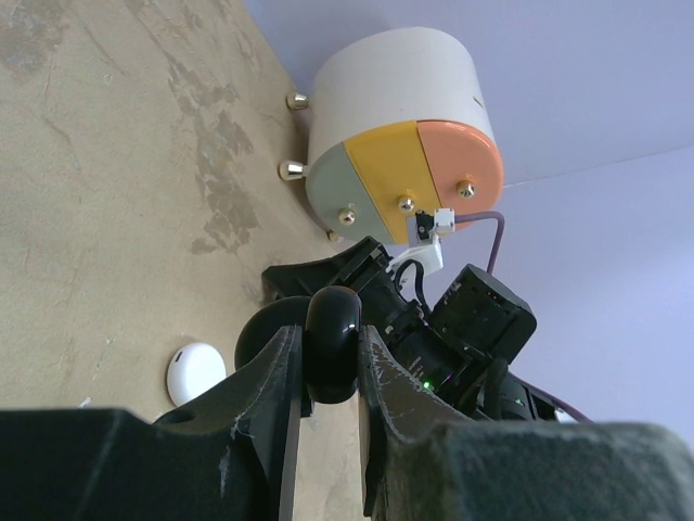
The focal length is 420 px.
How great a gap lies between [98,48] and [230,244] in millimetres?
178

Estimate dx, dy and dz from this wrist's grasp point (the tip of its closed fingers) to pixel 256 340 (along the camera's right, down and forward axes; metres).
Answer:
(-0.028, 0.004, 0.013)

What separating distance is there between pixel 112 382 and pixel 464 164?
15.57 inches

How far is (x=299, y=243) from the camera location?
0.54 meters

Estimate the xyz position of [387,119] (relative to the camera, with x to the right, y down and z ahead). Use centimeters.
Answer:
(3.6, -14.9, 43.7)

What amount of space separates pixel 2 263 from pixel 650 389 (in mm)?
864

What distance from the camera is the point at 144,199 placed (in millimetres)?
298

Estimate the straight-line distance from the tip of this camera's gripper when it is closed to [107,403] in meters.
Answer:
0.17

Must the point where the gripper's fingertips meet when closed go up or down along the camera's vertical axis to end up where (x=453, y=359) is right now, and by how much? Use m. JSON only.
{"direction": "down", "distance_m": 0.052}

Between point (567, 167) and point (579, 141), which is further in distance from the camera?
point (567, 167)

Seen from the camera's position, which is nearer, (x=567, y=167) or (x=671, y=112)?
(x=671, y=112)

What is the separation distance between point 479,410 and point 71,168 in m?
0.32

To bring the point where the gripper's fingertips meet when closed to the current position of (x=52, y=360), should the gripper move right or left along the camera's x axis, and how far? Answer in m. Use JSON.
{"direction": "left", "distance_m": 0.149}

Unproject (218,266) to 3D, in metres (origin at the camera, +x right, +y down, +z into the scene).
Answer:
(-0.117, 0.002, 0.367)

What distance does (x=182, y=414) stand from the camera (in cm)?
7.5

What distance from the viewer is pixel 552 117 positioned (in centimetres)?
73.0

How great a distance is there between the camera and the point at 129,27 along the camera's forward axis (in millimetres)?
312

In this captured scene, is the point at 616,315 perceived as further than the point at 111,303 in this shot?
Yes

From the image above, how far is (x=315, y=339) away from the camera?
140 millimetres

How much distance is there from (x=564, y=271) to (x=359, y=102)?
0.57 m

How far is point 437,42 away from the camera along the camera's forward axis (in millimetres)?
499

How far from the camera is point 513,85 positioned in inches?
25.76

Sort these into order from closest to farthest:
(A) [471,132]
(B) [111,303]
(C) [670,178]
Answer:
(B) [111,303], (A) [471,132], (C) [670,178]

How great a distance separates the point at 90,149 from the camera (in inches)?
10.29

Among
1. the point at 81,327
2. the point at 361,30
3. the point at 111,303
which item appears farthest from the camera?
the point at 361,30

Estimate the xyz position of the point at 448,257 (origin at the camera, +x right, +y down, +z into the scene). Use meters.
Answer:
(0.205, -0.014, 0.902)

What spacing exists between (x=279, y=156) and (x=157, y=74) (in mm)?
200
